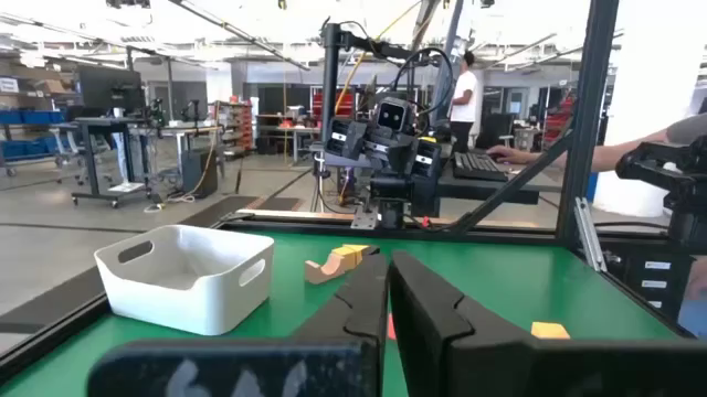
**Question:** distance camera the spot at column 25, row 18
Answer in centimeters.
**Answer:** 415.2

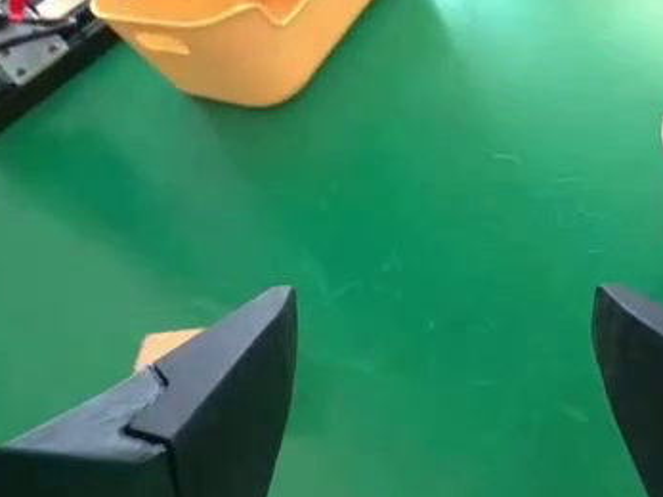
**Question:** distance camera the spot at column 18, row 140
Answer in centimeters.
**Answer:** 50.3

